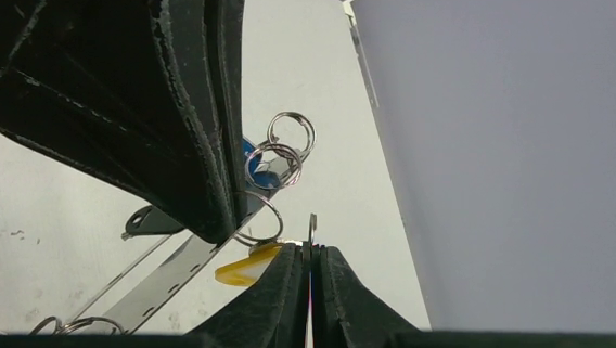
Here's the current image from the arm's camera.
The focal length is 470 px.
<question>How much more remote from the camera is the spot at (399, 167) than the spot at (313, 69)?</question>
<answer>0.118 m</answer>
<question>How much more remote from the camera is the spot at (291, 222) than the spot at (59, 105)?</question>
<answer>0.469 m</answer>
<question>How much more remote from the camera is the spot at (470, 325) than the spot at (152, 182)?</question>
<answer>0.632 m</answer>
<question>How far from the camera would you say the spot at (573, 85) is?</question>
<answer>0.665 m</answer>
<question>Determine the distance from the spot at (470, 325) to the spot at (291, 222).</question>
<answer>0.396 m</answer>
